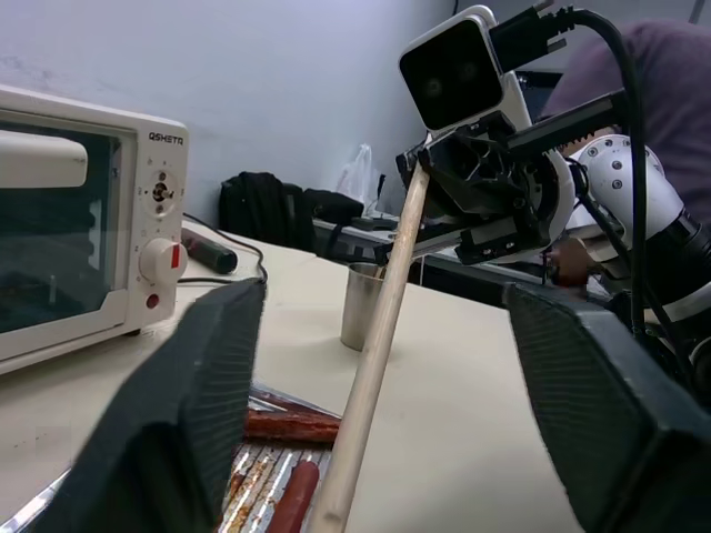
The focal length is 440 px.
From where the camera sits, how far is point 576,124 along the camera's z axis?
192 millimetres

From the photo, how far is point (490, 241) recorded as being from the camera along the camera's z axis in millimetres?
220

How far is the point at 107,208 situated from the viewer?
1.015 feet

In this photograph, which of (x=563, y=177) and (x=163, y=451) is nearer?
(x=163, y=451)

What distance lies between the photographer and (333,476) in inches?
3.62

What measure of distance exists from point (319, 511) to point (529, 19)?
0.22m

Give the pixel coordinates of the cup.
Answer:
(366, 305)

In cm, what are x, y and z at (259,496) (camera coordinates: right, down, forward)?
(-5.3, 12.8, 24.4)

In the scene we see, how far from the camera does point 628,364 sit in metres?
0.07

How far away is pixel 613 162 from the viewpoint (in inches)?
10.31

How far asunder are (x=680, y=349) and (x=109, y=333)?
15.71 inches

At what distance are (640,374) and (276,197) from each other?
1.18m

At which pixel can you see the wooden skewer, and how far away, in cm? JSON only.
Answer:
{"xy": [372, 356], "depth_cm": 11.6}

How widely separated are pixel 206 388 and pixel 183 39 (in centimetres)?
94.8

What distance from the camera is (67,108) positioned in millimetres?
260

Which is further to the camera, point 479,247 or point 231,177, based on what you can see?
point 231,177

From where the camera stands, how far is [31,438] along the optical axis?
10.02 inches

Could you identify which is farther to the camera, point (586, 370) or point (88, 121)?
point (88, 121)

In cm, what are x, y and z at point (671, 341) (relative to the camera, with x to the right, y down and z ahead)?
(20.0, 4.6, 27.4)
